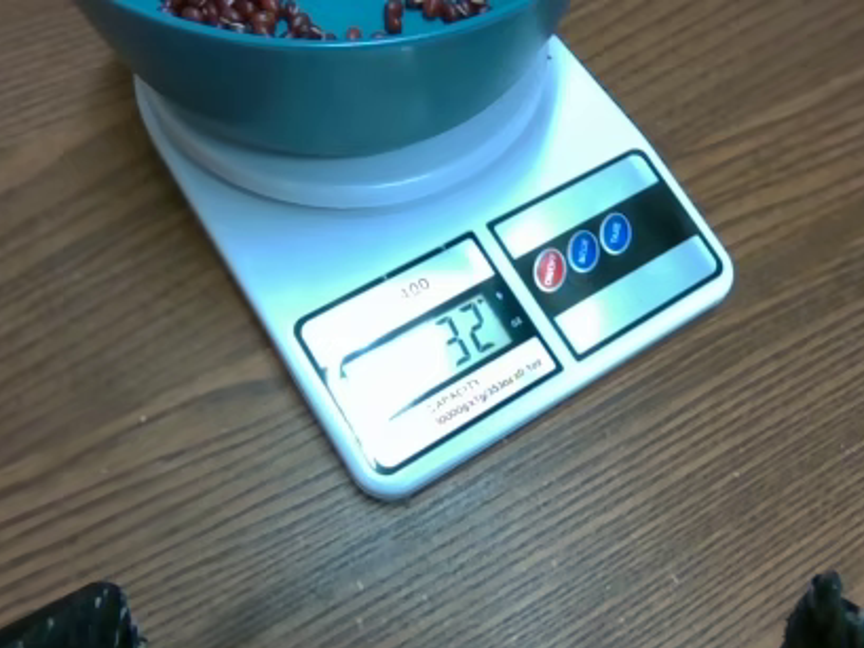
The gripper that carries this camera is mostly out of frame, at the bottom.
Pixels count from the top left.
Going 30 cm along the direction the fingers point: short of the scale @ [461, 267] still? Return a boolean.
False
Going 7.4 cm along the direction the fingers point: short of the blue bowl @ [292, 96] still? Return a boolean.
True
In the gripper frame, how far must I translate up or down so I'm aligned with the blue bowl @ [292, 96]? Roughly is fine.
0.06 m up
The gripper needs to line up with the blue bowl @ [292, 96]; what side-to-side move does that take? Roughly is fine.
0.04 m left
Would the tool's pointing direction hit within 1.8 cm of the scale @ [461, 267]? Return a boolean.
True
